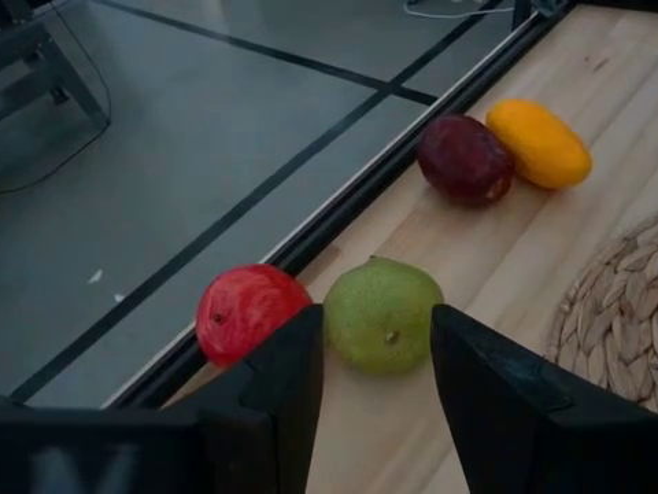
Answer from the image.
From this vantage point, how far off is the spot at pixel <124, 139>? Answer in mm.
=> 2230
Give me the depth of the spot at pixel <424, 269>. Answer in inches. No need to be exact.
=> 14
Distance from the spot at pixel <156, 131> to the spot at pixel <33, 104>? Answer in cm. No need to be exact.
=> 103
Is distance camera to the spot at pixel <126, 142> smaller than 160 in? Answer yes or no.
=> yes
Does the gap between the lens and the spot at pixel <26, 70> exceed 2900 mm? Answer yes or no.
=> no
